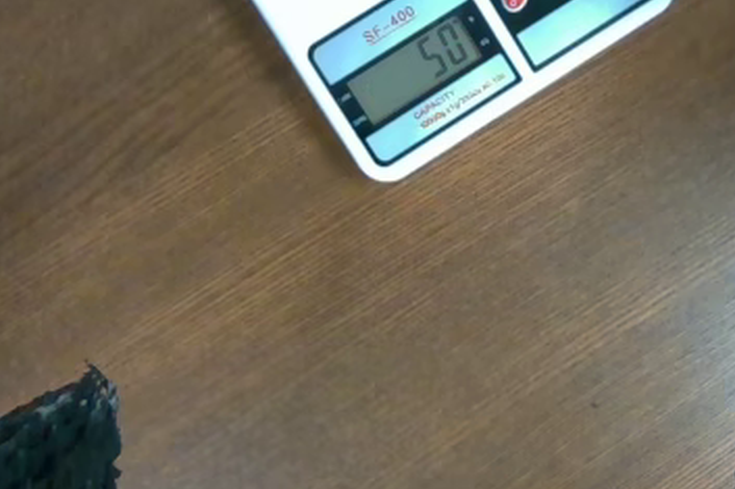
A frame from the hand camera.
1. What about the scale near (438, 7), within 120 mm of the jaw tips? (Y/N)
N
